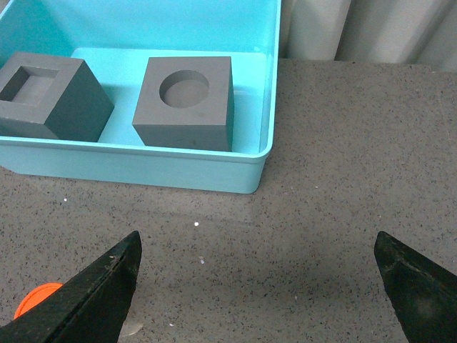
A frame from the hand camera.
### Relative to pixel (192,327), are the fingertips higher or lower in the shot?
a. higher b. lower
a

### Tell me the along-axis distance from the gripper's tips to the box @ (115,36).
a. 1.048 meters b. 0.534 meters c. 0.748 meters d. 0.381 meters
d

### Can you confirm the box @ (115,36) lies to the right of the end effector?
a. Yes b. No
b

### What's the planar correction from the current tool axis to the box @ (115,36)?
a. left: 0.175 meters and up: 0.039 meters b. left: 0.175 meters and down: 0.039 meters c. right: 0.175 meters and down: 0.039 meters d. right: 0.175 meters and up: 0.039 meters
a

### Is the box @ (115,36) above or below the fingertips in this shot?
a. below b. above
b

